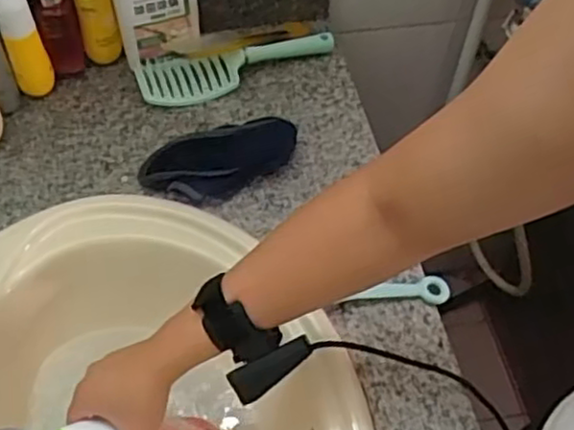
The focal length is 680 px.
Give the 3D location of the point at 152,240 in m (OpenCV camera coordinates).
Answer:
(-0.143, 0.026, 0.715)

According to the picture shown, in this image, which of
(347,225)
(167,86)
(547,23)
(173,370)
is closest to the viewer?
(547,23)

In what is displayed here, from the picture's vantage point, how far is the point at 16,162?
0.763m

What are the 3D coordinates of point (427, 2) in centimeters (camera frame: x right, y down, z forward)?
(19.4, -29.7, 95.3)

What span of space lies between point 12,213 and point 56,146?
0.101 metres

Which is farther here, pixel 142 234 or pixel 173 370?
pixel 142 234

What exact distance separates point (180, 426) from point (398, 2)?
24.10 inches

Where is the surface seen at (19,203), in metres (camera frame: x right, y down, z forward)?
(-0.296, -0.013, 0.732)

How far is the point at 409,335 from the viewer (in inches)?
26.25

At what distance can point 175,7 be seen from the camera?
787mm

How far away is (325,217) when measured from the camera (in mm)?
499

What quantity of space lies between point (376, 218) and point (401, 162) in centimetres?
4.5

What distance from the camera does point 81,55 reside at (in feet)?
2.684

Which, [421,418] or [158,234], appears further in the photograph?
[158,234]

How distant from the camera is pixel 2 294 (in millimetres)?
651

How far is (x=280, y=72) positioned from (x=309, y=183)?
0.581 feet

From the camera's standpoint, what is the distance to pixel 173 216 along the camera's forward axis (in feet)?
2.366

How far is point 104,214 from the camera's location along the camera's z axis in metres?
0.716

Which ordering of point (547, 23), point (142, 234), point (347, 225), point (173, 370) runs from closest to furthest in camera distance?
point (547, 23) → point (347, 225) → point (173, 370) → point (142, 234)

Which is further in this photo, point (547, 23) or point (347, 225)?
point (347, 225)

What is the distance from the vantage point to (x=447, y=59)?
1.044 meters

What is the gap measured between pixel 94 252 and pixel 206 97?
0.797 feet

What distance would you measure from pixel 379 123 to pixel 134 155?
1.457 feet
